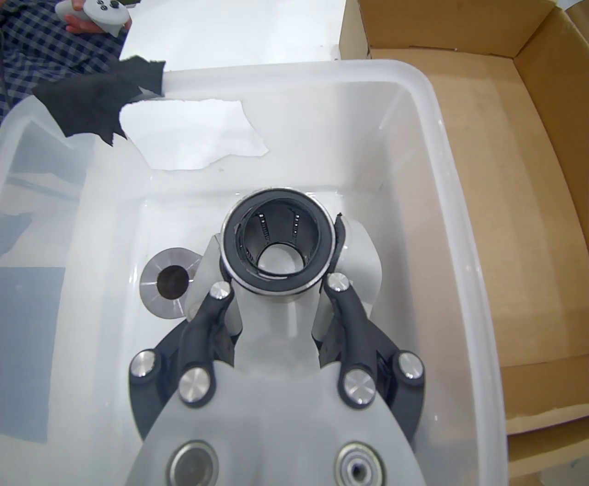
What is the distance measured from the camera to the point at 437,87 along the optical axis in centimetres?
20.7

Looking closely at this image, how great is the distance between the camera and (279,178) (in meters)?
0.167

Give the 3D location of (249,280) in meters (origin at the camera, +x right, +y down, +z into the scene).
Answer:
(-0.016, 0.020, 0.095)

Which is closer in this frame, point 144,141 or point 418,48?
point 144,141

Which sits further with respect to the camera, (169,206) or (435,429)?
(169,206)

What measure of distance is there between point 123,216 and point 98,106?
10.2cm

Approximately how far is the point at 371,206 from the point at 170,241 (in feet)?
0.509

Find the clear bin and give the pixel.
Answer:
[433, 138]

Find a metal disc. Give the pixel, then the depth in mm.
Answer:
(153,298), 114 mm

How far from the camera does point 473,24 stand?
19.3 centimetres

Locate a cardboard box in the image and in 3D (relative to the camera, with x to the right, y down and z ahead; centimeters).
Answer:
(506, 207), at (18.6, -2.2, 17.2)

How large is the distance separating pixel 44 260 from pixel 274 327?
173 millimetres

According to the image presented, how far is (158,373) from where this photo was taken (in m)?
0.065

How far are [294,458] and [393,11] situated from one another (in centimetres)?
31.3

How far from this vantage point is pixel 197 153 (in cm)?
13.5

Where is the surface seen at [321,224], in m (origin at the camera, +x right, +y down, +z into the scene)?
(0.017, -0.004, 0.105)

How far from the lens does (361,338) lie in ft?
0.227

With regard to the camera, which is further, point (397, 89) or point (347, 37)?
point (347, 37)

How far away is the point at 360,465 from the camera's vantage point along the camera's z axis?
0.144 ft

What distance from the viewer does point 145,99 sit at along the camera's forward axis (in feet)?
0.323
